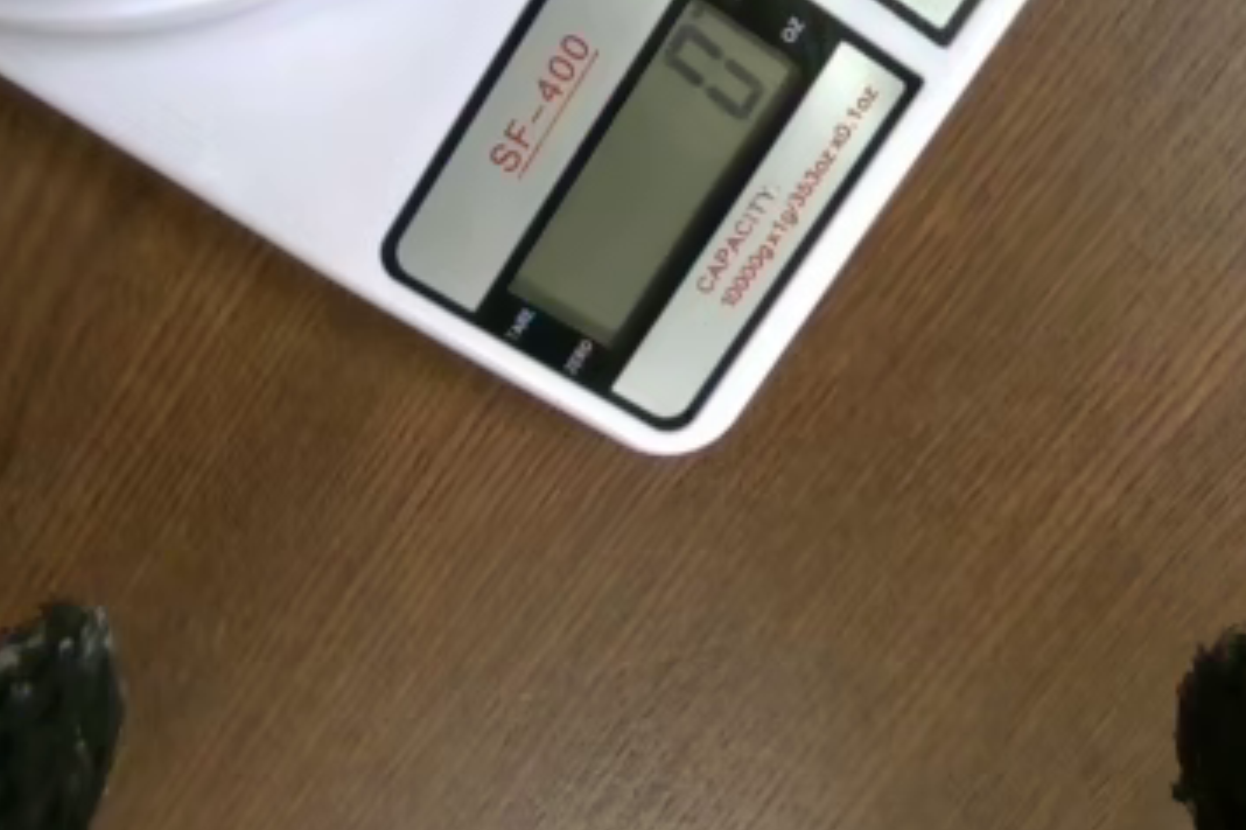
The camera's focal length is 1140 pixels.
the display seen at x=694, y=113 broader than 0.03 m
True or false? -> False
